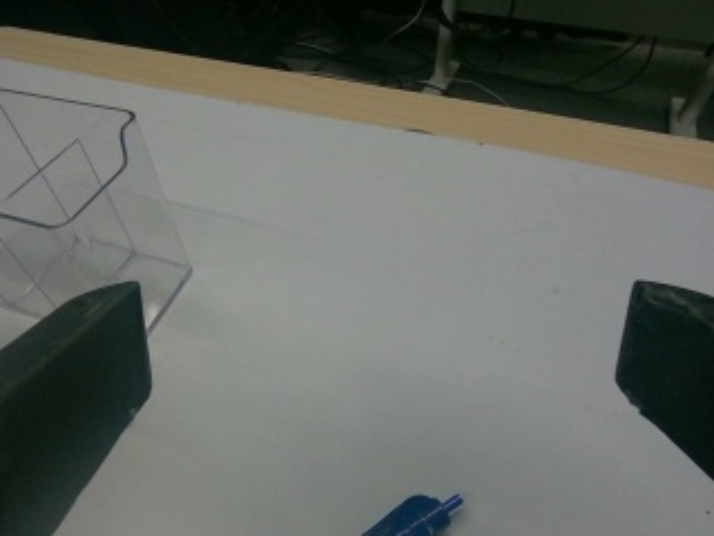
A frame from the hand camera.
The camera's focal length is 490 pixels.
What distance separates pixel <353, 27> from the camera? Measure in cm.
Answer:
That's 168.3 cm.
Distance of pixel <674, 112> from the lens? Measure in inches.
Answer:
I'd estimate 57.6 in.
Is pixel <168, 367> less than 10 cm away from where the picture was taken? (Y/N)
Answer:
N
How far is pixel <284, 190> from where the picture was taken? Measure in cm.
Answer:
32.4 cm.
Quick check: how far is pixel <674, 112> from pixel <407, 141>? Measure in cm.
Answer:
Around 147.0 cm.
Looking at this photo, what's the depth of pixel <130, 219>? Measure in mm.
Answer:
About 215 mm from the camera.
